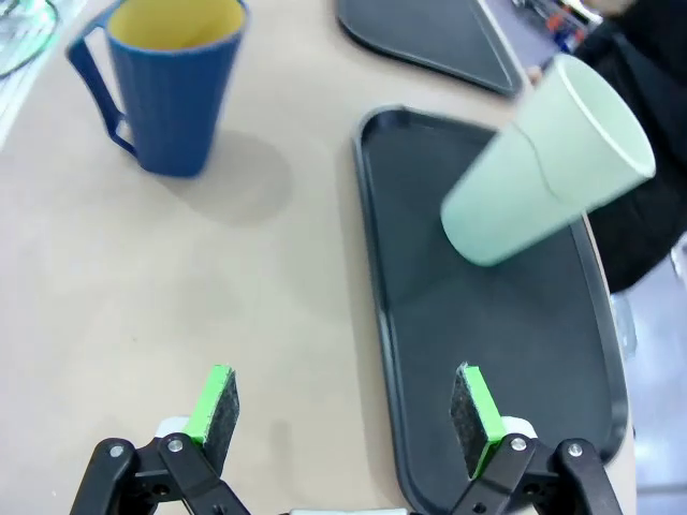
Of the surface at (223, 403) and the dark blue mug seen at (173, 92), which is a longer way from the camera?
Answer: dark blue mug seen at (173, 92)
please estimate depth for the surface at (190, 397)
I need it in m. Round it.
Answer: 0.20
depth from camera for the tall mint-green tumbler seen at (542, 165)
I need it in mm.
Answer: 204
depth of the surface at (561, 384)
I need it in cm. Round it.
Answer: 29
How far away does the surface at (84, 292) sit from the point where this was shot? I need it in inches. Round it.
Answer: 8
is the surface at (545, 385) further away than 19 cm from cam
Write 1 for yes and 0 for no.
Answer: 1
